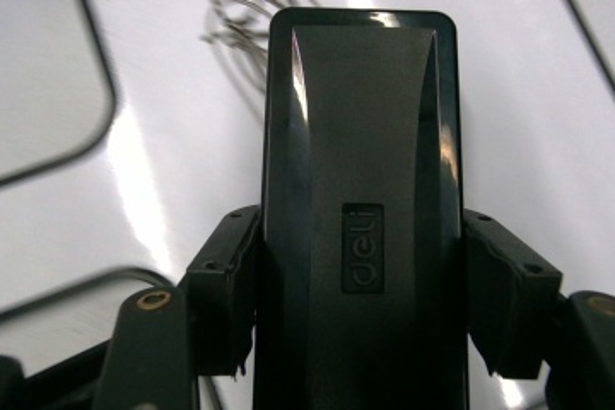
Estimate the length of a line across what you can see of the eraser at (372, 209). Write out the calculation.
Actual size ~ 4.2 cm
Opposite edges: (263, 209), (460, 209)
Size in the image = 460 - 263 = 197 px
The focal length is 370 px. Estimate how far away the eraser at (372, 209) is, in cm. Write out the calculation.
Distance = focal length * actual size / size in the image = 370 * 4.2 / 197 = 7.9 cm
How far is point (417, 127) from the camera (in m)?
0.082
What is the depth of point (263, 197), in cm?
8.1
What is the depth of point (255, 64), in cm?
12.4
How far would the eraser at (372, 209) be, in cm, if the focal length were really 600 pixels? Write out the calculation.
Distance = focal length * actual size / size in the image = 600 * 4.2 / 197 = 12.8 cm
